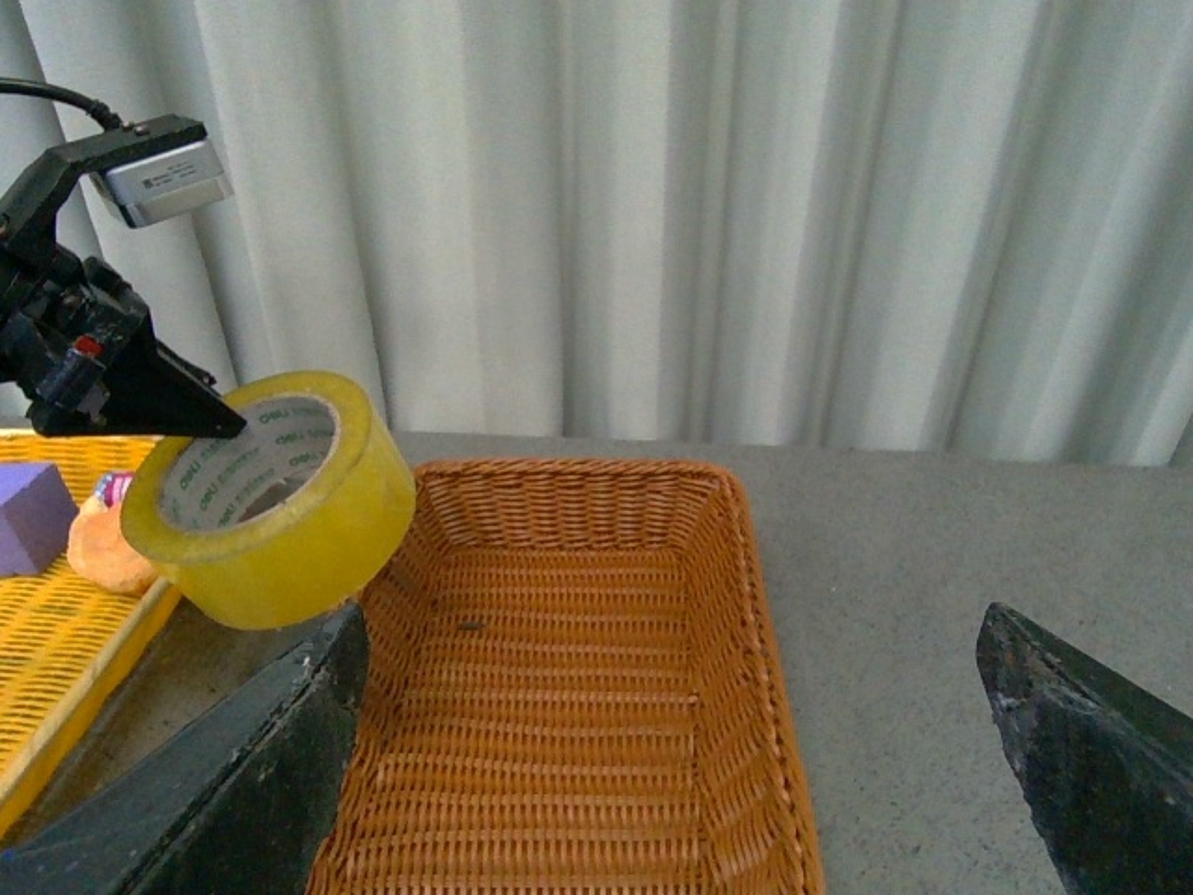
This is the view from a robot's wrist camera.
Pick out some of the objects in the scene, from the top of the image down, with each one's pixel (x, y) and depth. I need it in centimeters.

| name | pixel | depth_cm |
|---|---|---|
| purple block | [38, 509] | 53.0 |
| orange plush toy | [97, 549] | 48.9 |
| yellow plastic crate | [68, 642] | 47.6 |
| brown basket | [575, 685] | 43.7 |

